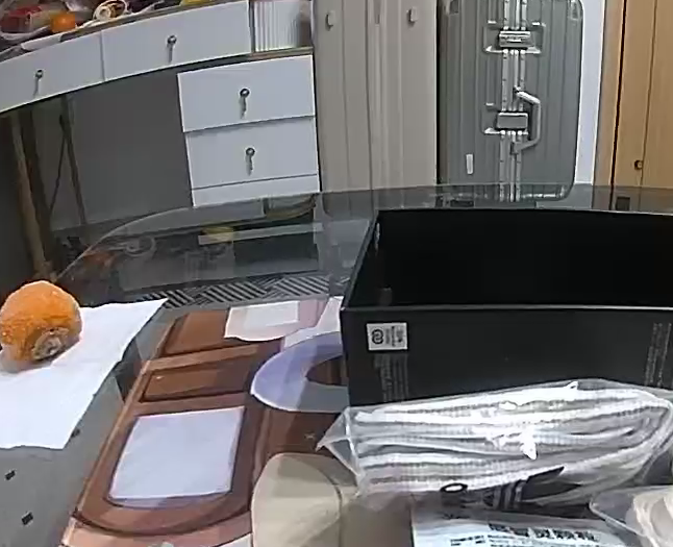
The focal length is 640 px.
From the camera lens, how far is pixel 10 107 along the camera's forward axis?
150.8cm

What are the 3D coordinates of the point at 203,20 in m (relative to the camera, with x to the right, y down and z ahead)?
(-0.341, -0.616, 1.442)

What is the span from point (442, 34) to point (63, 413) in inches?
53.75

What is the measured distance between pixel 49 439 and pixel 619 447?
25.8 centimetres

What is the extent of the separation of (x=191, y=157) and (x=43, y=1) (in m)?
0.638

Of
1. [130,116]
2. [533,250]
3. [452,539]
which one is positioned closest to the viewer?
[452,539]

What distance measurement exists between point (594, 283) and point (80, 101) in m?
1.941

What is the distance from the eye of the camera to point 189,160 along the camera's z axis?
1597 mm

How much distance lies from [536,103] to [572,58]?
143 mm

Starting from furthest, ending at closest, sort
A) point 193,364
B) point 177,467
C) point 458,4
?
point 458,4, point 193,364, point 177,467

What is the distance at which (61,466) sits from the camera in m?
0.264

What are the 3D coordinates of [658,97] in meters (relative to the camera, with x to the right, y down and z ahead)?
(0.977, -0.619, 1.827)

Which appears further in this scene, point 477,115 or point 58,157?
point 58,157

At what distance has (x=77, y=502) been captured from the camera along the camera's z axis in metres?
0.238

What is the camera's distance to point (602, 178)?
196.2cm

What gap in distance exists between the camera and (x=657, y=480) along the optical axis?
180 millimetres

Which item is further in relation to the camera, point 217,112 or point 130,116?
point 130,116

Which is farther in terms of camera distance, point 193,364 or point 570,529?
point 193,364

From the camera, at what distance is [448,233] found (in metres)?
0.291

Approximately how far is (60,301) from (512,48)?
130.7 cm

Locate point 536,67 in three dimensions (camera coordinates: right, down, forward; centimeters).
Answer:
(43.9, -51.0, 142.7)

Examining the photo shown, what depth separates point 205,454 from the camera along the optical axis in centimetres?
25.4

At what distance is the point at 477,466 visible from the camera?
0.165 metres
